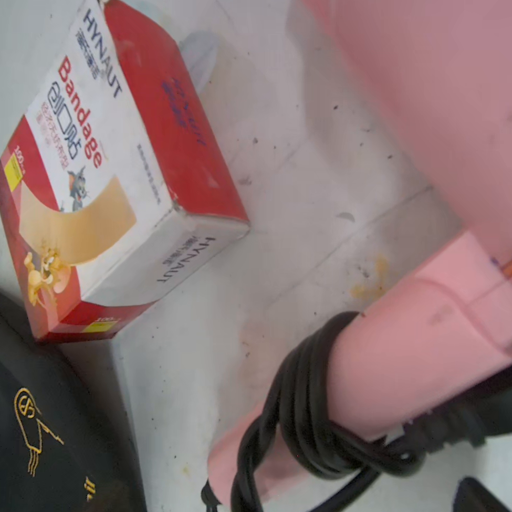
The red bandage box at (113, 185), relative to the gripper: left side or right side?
Left
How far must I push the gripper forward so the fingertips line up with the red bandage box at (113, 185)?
Approx. 0.093 m
